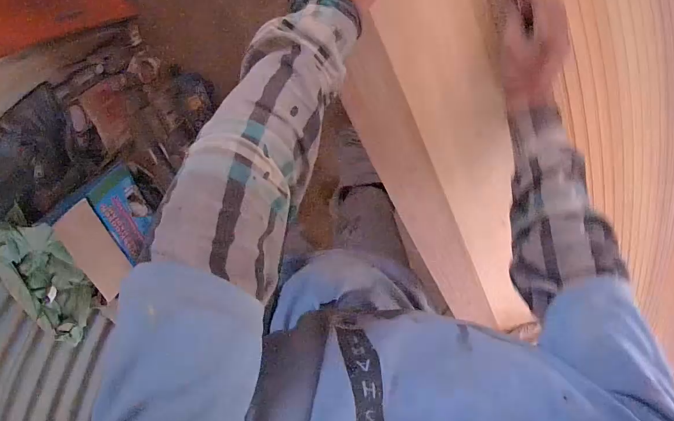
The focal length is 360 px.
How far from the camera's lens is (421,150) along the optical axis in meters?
0.426

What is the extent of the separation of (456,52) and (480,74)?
0.042 meters

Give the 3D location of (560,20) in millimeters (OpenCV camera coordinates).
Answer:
(224, -191, 272)

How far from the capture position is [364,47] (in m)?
0.353

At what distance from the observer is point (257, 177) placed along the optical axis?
221 millimetres

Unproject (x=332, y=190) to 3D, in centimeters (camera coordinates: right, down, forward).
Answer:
(-1.2, -4.9, 87.0)

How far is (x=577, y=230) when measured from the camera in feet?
0.976

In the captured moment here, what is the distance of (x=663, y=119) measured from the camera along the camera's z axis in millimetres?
379

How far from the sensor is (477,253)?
0.530 m

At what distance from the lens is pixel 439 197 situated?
0.468 metres

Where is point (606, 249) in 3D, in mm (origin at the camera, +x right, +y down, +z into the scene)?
(268, 52, 288)

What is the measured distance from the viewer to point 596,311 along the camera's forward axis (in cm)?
25.8

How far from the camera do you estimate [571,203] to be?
0.302m

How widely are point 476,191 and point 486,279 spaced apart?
18.8 cm

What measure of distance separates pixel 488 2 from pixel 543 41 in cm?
7.9
